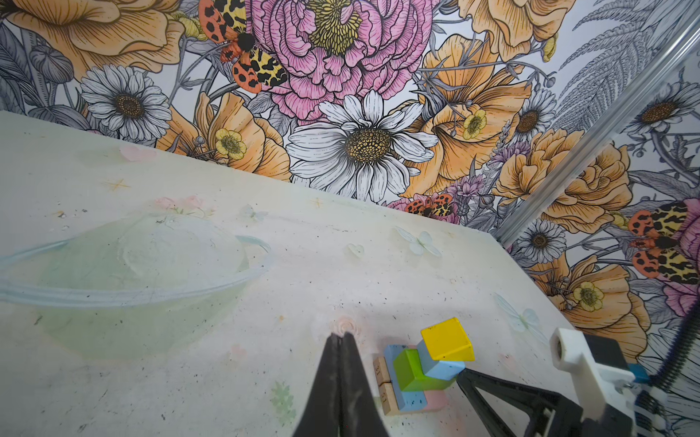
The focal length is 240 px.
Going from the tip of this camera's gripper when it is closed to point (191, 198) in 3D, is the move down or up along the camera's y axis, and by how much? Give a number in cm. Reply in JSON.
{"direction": "up", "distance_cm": 6.9}

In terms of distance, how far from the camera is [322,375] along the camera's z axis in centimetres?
7.3

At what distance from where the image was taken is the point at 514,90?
540 millimetres

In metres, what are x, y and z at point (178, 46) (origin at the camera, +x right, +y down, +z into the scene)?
(-0.262, -0.247, 0.397)

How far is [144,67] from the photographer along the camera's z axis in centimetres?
40.4

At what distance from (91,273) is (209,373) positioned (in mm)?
165

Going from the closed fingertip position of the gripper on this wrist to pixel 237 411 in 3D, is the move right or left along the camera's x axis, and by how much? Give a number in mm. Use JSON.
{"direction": "left", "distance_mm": 93}

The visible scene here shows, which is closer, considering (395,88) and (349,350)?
(349,350)

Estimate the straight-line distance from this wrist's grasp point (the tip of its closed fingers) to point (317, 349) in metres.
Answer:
0.227

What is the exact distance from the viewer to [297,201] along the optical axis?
1.669 feet

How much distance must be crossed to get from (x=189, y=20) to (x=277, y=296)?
0.414 m

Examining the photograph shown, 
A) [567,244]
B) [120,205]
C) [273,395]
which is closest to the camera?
[273,395]

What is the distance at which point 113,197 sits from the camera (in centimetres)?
34.5

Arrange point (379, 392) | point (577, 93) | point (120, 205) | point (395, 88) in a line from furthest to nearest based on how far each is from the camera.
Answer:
1. point (577, 93)
2. point (395, 88)
3. point (120, 205)
4. point (379, 392)

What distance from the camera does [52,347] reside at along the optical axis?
8.21 inches

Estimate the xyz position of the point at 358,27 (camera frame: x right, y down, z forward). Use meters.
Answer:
(0.030, -0.296, 0.424)

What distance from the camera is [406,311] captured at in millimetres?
393

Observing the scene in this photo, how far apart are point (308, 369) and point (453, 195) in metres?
0.578

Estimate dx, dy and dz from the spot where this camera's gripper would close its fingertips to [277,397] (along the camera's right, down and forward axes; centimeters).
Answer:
(-6.2, 12.1, 14.8)

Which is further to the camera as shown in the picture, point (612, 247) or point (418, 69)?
point (612, 247)

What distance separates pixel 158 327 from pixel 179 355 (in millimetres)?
36

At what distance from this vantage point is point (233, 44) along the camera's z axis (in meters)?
0.407

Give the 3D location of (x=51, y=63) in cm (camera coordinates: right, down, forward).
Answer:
(-45.1, -21.4, 38.1)

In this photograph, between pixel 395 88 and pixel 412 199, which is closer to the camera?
pixel 395 88

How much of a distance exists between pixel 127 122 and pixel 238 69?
225 millimetres

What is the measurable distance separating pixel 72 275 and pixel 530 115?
0.846 metres

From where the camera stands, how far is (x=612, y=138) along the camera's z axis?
0.618m
